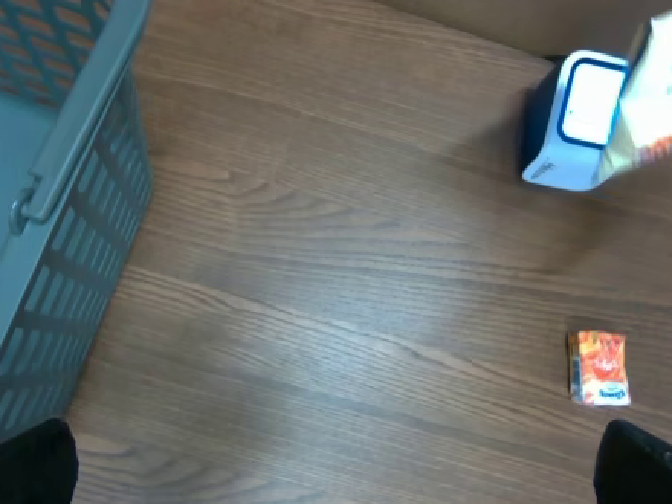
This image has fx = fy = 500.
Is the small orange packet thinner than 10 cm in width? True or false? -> True.
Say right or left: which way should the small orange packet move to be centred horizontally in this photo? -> left
